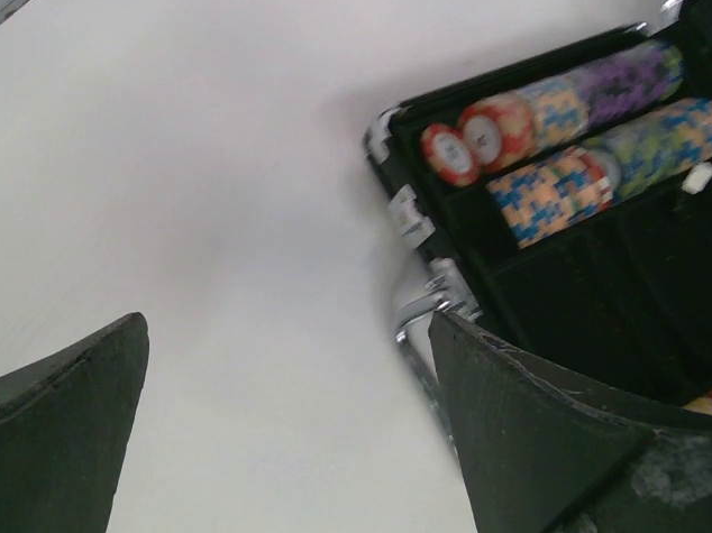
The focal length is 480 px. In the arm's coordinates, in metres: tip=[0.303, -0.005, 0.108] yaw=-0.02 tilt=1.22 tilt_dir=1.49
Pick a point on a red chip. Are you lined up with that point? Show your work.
Red chip: pixel (452, 158)
Spot straight below the gripper: (259, 366)
Offset right in the picture ≈ 0.099 m
Offset up in the picture ≈ 0.108 m
Picture right, in the arm's axes = (cos(yaw), sin(yaw)) = (cos(-0.02), sin(-0.02)) = (1.000, -0.020)
Picture up, in the arm's axes = (-sin(yaw), cos(yaw)) = (0.020, 1.000)
Move = offset right × picture right + offset up × picture up = 0.099 × (1.000, -0.020) + 0.108 × (0.020, 1.000) = (0.101, 0.106) m
New position = tip + move = (0.303, -0.005) + (0.101, 0.106) = (0.404, 0.101) m
Length of the move = √(0.101² + 0.106²) = 0.146 m
Lined up (within 0.02 m)? 0.146 ≥ 0.02, so no
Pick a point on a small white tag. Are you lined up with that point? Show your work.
Small white tag: pixel (703, 172)
Spot straight below the gripper: (259, 366)
Offset right in the picture ≈ 0.245 m
Offset up in the picture ≈ 0.105 m
Picture right, in the arm's axes = (cos(yaw), sin(yaw)) = (cos(-0.02), sin(-0.02)) = (1.000, -0.020)
Picture up, in the arm's axes = (-sin(yaw), cos(yaw)) = (0.020, 1.000)
Move = offset right × picture right + offset up × picture up = 0.245 × (1.000, -0.020) + 0.105 × (0.020, 1.000) = (0.247, 0.100) m
New position = tip + move = (0.303, -0.005) + (0.247, 0.100) = (0.550, 0.095) m
Length of the move = √(0.247² + 0.100²) = 0.266 m
Lined up (within 0.02 m)? 0.266 ≥ 0.02, so no
